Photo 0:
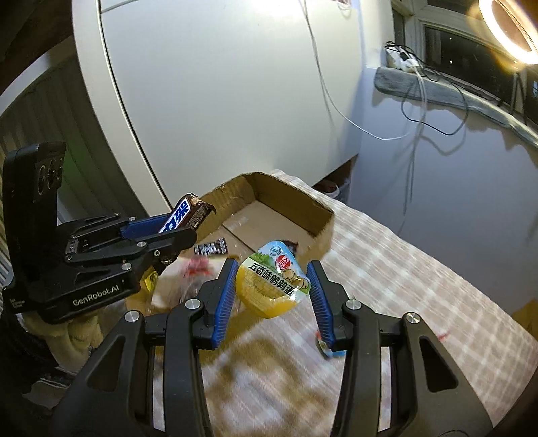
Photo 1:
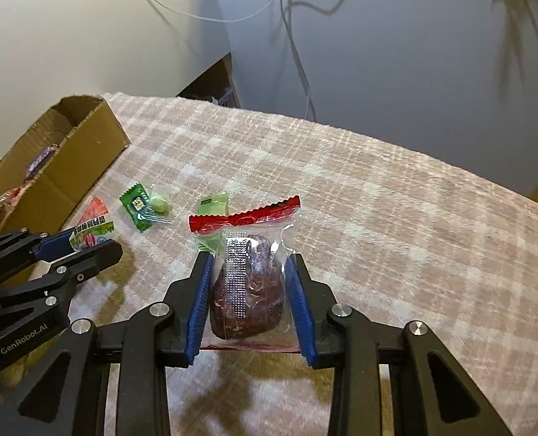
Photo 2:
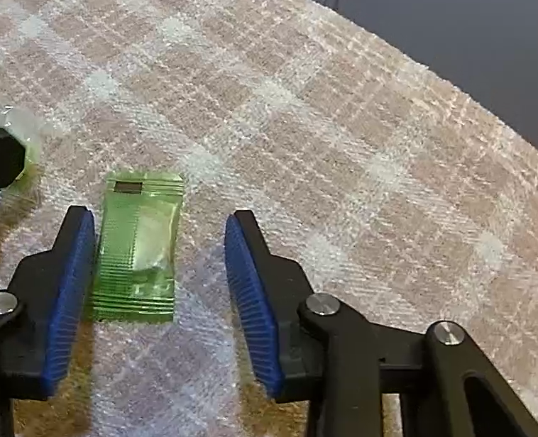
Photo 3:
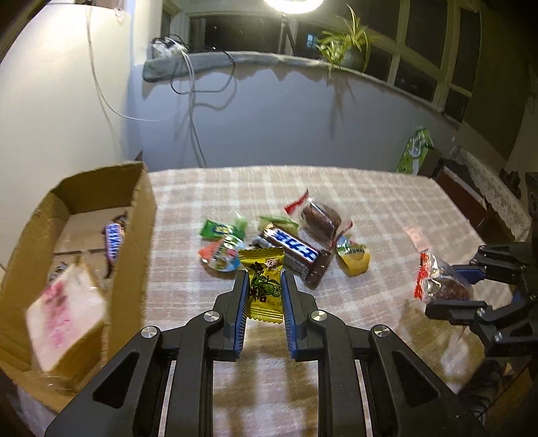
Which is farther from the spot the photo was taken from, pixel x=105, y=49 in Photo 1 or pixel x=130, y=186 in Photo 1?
I think pixel x=105, y=49 in Photo 1.
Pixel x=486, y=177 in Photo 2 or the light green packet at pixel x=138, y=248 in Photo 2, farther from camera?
My answer is pixel x=486, y=177 in Photo 2.
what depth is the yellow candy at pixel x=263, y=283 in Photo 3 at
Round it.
I'd estimate 0.12 meters.
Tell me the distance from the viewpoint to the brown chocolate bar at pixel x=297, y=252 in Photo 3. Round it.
Estimated at 0.19 meters.
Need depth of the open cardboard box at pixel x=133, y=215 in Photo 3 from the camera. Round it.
0.16 meters from the camera.
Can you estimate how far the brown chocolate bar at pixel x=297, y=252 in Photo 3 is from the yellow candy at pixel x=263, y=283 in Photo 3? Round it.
~0.08 meters
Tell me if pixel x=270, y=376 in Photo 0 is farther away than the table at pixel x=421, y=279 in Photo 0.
No.
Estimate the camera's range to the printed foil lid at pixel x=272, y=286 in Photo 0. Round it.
Somewhere near 0.11 meters.
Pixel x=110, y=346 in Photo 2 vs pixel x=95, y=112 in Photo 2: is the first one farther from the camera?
No.
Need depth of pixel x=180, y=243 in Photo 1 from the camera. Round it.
Maybe 0.19 meters.
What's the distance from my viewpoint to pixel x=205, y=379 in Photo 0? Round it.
The camera is 0.16 meters from pixel x=205, y=379 in Photo 0.
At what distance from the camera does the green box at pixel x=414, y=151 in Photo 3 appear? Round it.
Somewhere near 0.72 meters.
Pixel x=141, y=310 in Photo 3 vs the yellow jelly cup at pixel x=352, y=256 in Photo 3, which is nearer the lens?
Pixel x=141, y=310 in Photo 3, by the look of it.
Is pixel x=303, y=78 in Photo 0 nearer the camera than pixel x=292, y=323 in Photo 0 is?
No.
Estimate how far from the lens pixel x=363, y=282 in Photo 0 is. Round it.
Maybe 0.23 meters.
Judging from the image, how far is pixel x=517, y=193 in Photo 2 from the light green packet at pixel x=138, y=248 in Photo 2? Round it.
Just about 0.14 meters.
